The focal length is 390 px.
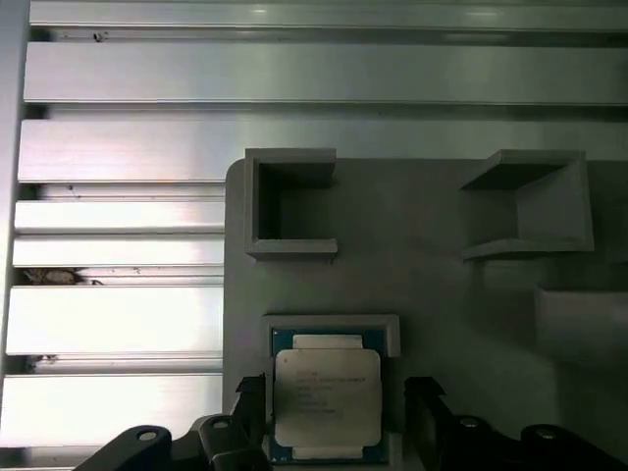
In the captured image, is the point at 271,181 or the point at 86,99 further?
the point at 86,99

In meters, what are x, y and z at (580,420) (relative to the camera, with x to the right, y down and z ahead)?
(0.119, 0.080, 0.171)

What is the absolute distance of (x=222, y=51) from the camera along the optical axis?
19.0 cm

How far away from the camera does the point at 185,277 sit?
180 millimetres

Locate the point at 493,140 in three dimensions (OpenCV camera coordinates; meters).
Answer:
(0.088, -0.049, 0.188)

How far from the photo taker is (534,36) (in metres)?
0.196

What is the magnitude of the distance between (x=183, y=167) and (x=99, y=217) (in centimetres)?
4.6

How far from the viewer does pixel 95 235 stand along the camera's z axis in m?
0.181

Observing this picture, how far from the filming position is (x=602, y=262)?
0.178 metres

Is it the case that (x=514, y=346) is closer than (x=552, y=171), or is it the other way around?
(x=552, y=171)

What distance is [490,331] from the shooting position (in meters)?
0.173

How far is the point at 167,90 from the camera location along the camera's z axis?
0.188 meters

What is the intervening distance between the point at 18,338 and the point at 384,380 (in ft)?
0.545

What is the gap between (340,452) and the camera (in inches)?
6.08

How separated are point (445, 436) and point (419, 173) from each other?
0.372ft

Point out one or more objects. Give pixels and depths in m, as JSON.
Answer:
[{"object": "cpu", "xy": [326, 397], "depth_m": 0.155}, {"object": "grey tray", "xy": [412, 266], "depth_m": 0.175}]

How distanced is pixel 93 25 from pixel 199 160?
0.289ft
